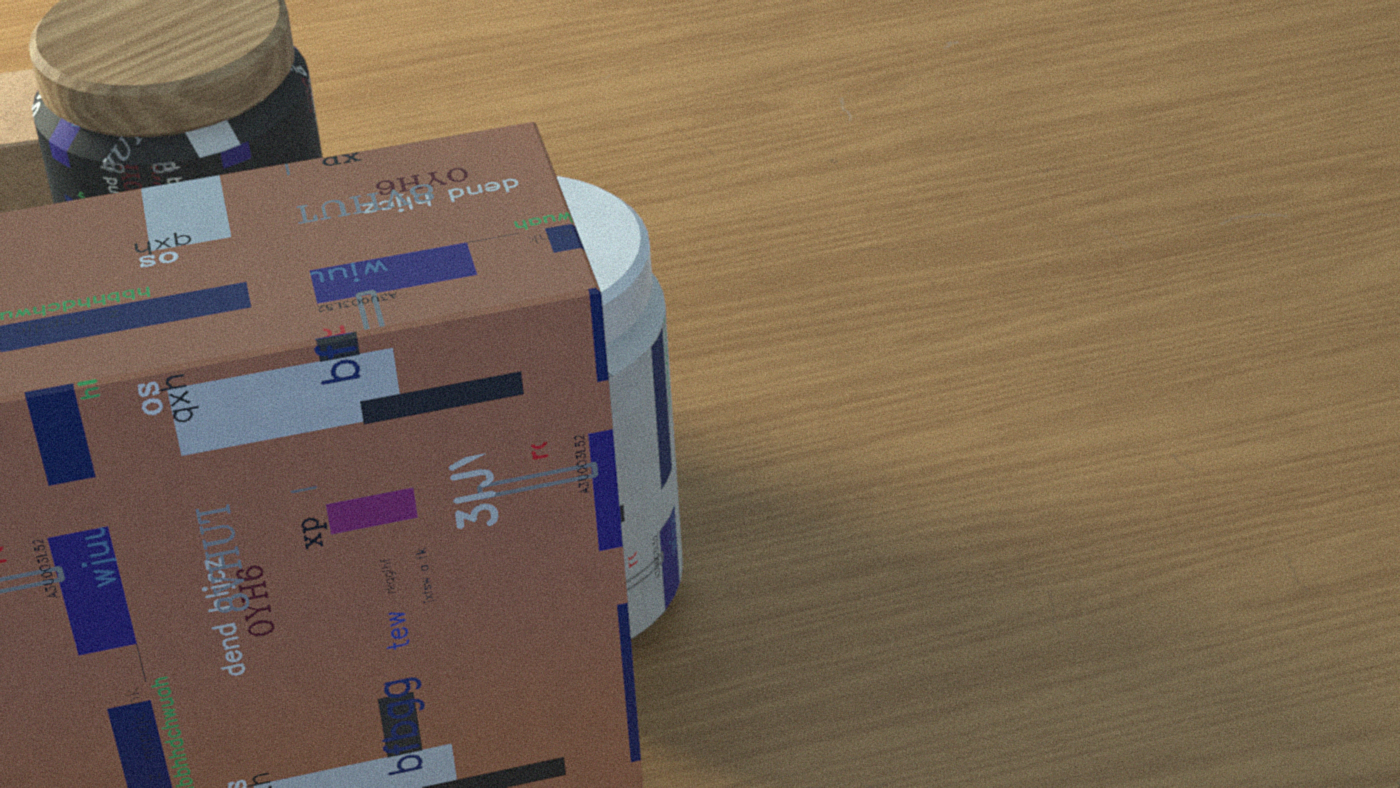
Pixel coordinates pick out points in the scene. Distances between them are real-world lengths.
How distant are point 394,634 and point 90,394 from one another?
3.15 inches

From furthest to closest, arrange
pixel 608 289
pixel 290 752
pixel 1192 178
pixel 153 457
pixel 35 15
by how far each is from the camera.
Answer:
1. pixel 35 15
2. pixel 1192 178
3. pixel 608 289
4. pixel 290 752
5. pixel 153 457

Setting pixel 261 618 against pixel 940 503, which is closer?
pixel 261 618

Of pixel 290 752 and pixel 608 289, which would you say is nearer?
pixel 290 752

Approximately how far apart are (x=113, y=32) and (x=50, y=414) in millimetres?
245

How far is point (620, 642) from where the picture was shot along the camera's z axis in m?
0.498

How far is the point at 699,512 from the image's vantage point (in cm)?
69.0

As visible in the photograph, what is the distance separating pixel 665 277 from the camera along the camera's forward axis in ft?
2.546

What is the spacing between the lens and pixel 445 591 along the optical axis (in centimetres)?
47.9

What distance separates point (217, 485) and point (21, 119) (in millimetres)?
347

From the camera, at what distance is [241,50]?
646mm

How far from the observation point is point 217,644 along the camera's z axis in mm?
473

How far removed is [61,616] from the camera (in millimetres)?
461

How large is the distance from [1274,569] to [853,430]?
0.122 meters

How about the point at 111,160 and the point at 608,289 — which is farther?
the point at 111,160

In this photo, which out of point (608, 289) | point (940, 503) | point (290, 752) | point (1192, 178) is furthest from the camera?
point (1192, 178)

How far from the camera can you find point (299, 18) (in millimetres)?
910

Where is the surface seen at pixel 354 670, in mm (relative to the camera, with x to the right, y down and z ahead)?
(-65, 52, 485)

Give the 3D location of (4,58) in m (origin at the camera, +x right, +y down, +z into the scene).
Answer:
(-0.241, -0.116, 0.898)

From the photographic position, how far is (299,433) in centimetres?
45.0

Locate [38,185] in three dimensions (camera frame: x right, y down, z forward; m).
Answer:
(-0.195, -0.061, 0.763)

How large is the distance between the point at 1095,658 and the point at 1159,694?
0.019 meters

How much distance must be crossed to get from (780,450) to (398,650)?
0.239 meters
